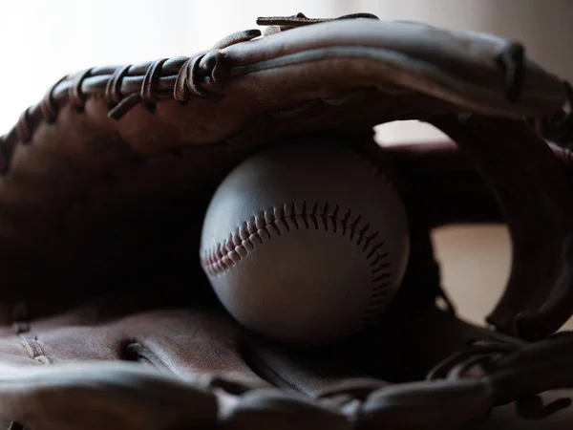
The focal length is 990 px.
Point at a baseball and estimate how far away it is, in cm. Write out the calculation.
Pixel: (305, 243)
Endpoints: (201, 260), (406, 224)
Span in the image = √((406 - 201)² + (260 - 224)²) = 208 px
Actual span ≈ 7.4 cm
Distance from the camera = focal length × actual span / span in the image = 990 × 7.4 / 208 = 35.2 cm
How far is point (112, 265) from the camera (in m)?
0.450
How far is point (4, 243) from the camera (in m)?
0.430
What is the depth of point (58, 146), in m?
0.390
